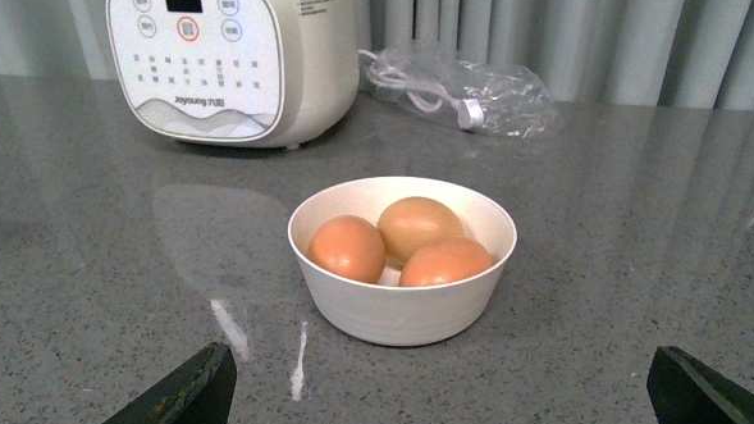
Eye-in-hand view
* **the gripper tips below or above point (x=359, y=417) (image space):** above
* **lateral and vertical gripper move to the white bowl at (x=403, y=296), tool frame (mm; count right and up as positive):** -3, -60
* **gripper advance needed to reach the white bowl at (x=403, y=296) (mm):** 104
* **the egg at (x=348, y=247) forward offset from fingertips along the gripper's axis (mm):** 149
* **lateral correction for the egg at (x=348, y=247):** left
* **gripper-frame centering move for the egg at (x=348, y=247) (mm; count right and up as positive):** -30, -62
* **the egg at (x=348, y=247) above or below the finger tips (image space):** above
